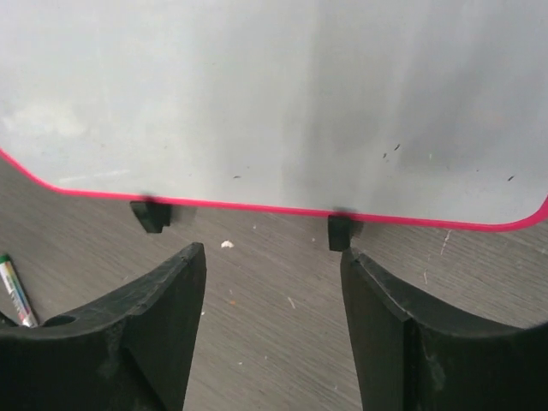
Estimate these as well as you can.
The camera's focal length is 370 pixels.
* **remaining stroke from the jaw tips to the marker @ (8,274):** 10 cm
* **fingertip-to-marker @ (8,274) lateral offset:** left: 26 cm
